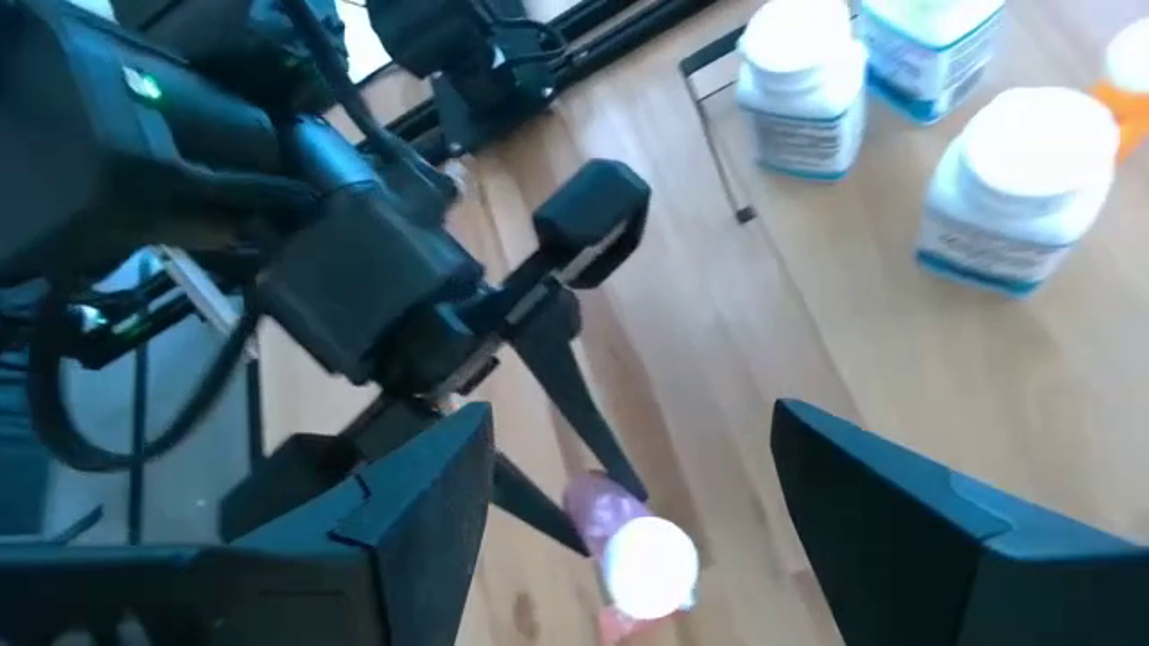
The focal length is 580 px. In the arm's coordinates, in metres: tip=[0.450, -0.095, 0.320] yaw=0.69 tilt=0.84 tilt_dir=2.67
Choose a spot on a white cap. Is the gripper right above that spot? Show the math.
White cap: at (652, 553)
Going straight down, the gripper lands at: (770, 504)
Error right in the image: about -0.017 m
Error up in the image: about -0.022 m
Image right, in the arm's axes = (cos(yaw), sin(yaw)) = (cos(0.69), sin(0.69)) = (0.771, 0.637)
Image up, in the arm's axes = (-sin(yaw), cos(yaw)) = (-0.637, 0.771)
Move = error right * image right + error up * image up = -0.017 * (0.771, 0.637) + (-0.022) * (-0.637, 0.771) = (0.001, -0.028) m
New position = tip + move = (0.450, -0.095) + (0.001, -0.028) = (0.451, -0.123) m
Length of the move = sqrt(0.001^2 + (-0.028)^2) = 0.028 m
Lined up (within 0.02 m)? 0.028 >= 0.02, so no
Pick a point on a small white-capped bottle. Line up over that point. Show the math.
Small white-capped bottle: at (799, 88)
Going straight down, the gripper lands at: (770, 504)
Error right in the image: about 0.041 m
Error up in the image: about 0.152 m
Image right, in the arm's axes = (cos(yaw), sin(yaw)) = (cos(0.69), sin(0.69)) = (0.771, 0.637)
Image up, in the arm's axes = (-sin(yaw), cos(yaw)) = (-0.637, 0.771)
Move = error right * image right + error up * image up = 0.041 * (0.771, 0.637) + 0.152 * (-0.637, 0.771) = (-0.065, 0.143) m
New position = tip + move = (0.450, -0.095) + (-0.065, 0.143) = (0.385, 0.048) m
Length of the move = sqrt((-0.065)^2 + 0.143^2) = 0.157 m
Already lined up (within 0.02 m)? 0.157 >= 0.02, so no
